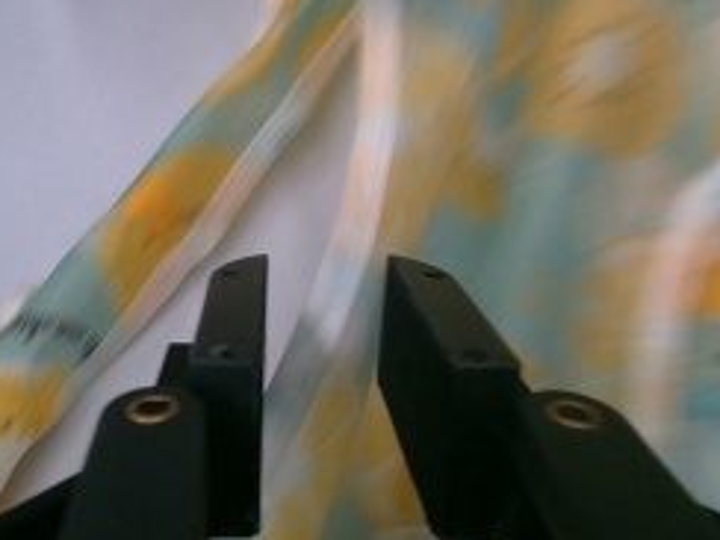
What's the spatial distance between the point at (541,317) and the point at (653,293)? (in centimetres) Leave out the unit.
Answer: 2.8
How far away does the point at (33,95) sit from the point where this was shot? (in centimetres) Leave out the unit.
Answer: 17.9
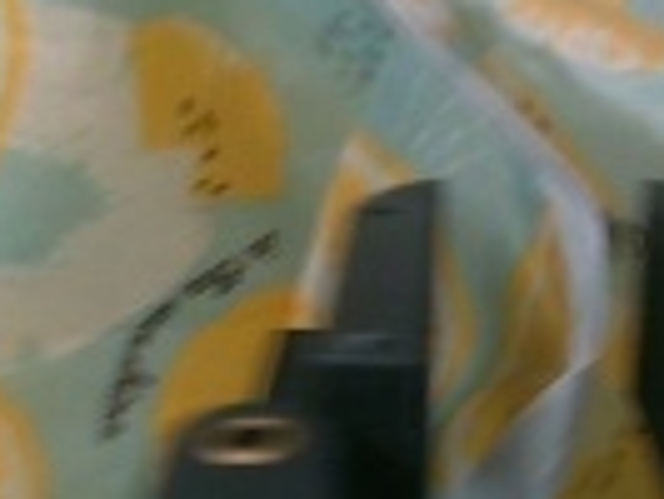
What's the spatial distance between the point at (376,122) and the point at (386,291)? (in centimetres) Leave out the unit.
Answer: 5.7
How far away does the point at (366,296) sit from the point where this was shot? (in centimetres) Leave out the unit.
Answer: 8.4
